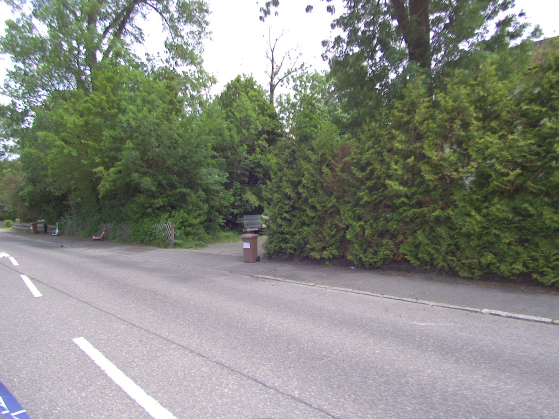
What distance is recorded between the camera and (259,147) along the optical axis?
27.5 metres

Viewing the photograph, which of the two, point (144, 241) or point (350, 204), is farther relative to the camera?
point (144, 241)

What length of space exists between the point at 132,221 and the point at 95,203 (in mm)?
5670

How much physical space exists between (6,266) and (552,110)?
553 inches

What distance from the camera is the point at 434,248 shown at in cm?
840

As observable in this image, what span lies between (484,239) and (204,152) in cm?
1518

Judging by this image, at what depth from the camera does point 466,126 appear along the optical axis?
8.27 metres

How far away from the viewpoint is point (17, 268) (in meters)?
9.51

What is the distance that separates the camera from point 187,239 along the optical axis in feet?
57.7

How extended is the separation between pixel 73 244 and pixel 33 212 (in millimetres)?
15693

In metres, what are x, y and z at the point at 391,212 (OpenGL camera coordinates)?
(2.91, -0.07, -9.16)

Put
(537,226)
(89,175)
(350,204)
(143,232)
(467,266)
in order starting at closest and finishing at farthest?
(537,226) < (467,266) < (350,204) < (143,232) < (89,175)

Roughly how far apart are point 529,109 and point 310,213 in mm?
5860

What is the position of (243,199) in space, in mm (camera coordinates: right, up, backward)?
(-2634, 741, -25449)

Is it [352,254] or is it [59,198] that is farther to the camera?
[59,198]

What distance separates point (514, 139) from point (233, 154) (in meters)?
23.9

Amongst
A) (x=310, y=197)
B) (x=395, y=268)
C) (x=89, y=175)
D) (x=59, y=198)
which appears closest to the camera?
(x=395, y=268)

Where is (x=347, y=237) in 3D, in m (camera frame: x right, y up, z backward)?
(1.95, -0.79, -10.06)

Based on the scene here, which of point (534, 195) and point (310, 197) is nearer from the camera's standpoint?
point (534, 195)

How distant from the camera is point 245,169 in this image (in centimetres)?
2808

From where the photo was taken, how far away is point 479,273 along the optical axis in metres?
7.83

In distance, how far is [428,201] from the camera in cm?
871

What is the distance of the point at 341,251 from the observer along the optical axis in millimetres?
10126
